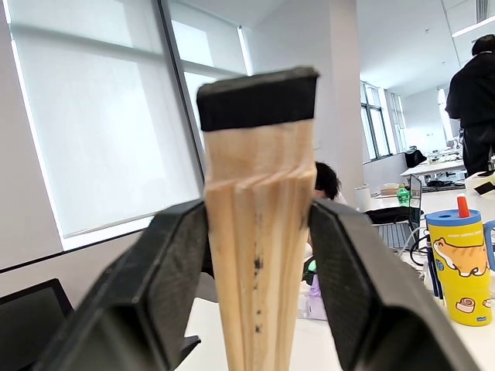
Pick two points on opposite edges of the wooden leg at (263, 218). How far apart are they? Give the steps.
Physical span ≈ 4.0 cm
Edges: (208, 218), (307, 218)
Span in pixels = 307 − 208 = 99 px
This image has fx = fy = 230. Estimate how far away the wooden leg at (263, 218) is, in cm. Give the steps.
Depth = focal length × physical span / span in pixels = 230 × 4.0 / 99 = 9.3 cm
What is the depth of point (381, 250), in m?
0.062
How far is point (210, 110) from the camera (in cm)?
8.1
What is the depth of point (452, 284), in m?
0.444
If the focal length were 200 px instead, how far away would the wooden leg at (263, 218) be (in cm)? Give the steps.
Depth = focal length × physical span / span in pixels = 200 × 4.0 / 99 = 8.1 cm
